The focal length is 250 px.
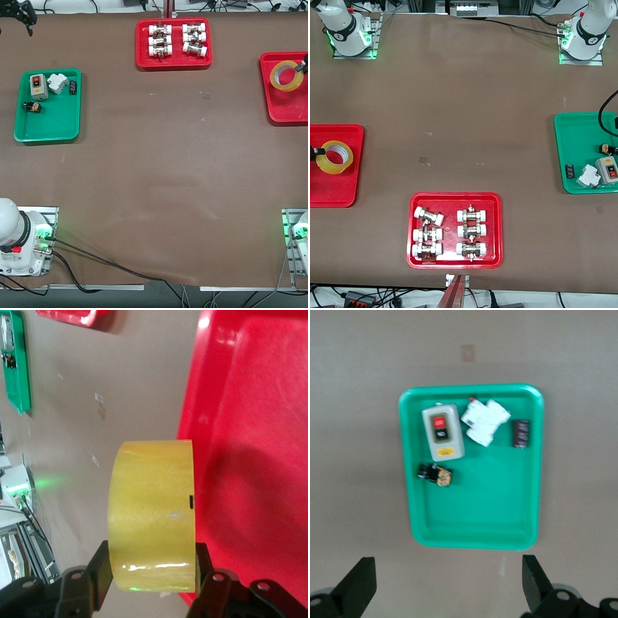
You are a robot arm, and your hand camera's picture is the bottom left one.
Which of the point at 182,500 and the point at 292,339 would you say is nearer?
the point at 182,500

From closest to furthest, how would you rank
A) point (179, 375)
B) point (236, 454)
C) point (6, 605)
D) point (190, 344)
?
1. point (6, 605)
2. point (236, 454)
3. point (190, 344)
4. point (179, 375)

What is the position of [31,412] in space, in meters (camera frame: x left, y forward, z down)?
(0.423, 0.892, -0.180)

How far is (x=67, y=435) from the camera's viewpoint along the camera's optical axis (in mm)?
632

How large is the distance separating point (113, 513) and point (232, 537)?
166 millimetres

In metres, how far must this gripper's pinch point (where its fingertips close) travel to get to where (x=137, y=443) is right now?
0.076

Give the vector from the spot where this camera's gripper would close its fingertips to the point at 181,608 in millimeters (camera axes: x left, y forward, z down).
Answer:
(-39, 196, 152)

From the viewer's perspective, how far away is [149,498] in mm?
137

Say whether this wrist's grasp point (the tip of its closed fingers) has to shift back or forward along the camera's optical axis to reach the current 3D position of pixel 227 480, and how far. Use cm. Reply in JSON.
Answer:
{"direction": "forward", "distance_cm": 8.6}

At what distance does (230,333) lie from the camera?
0.680 ft

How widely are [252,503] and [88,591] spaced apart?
6.83 inches

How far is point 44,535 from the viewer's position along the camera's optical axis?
1098mm

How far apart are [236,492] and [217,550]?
0.261 ft

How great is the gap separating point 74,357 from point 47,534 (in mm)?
796

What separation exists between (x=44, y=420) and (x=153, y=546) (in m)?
0.751

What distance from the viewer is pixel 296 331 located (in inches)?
6.81

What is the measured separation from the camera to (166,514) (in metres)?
0.133

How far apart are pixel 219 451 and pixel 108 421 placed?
251 millimetres

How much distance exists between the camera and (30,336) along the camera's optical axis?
0.746m

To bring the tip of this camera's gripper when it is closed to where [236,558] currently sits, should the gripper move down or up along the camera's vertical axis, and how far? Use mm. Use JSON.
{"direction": "down", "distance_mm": 40}

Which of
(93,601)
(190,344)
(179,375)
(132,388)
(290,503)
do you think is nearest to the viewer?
(93,601)

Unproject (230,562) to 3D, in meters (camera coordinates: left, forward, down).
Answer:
(-0.084, 0.266, 0.107)

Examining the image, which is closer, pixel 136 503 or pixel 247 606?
pixel 247 606

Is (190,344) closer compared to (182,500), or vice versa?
(182,500)

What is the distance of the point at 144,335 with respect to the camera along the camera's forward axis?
0.321m

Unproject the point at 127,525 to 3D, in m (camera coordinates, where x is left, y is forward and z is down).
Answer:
(0.014, 0.136, 0.034)

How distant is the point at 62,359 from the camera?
0.571m
